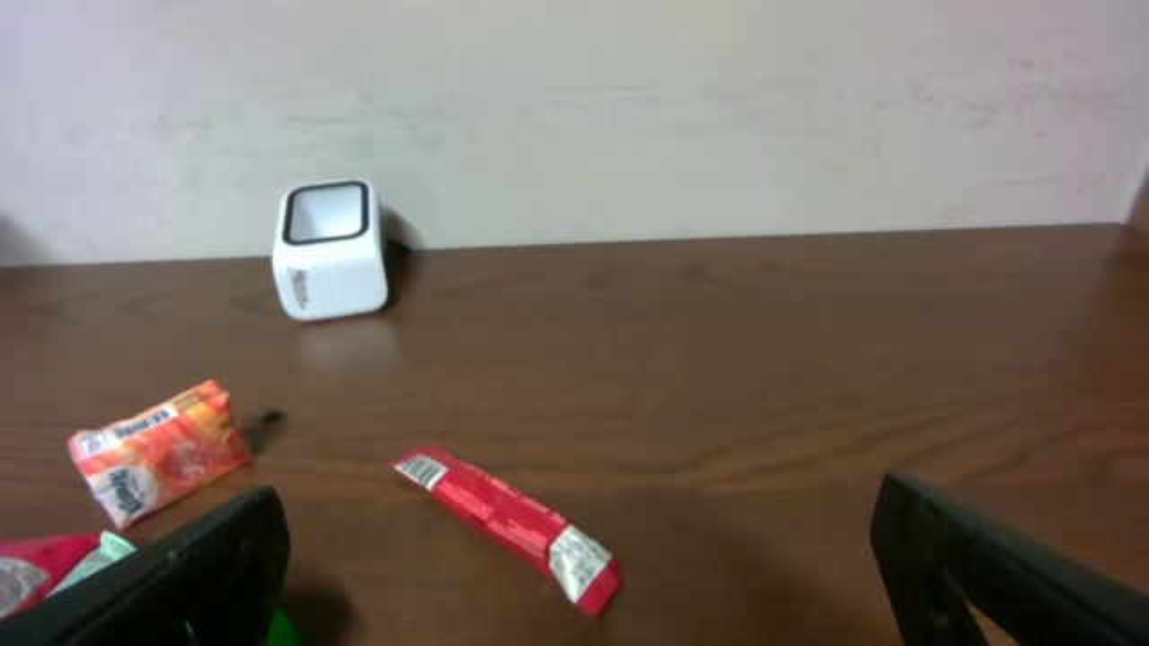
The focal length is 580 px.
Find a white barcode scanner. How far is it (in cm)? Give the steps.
Position in the image: (329, 232)
Opposite edges: (273, 257), (383, 243)
Size in the image = √((383 − 273)² + (257 − 243)²) = 111 px
Actual size ≈ 8.7 cm
Distance = focal length × actual size ÷ size in the image = 580 × 8.7 ÷ 111 = 45.5 cm
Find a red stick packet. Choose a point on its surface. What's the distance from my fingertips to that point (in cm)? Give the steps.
Where the fingertips would meet: pixel (568, 534), depth ≈ 9.5 cm
Red stick packet: pixel (492, 505), depth ≈ 29.1 cm
Ahead = object depth − fingertip depth = 29.1 − 9.5 = 19.6 cm
Right of the fingertips ≈ -3.8 cm
Down from the fingertips ≈ 5.7 cm
Straight-line distance = √(ahead² + right² + down²) = √(19.6² + (-3.8)² + 5.7²) = 20.8 cm
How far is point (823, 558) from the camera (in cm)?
27.0
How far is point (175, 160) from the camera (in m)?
0.573
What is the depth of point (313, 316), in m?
0.492
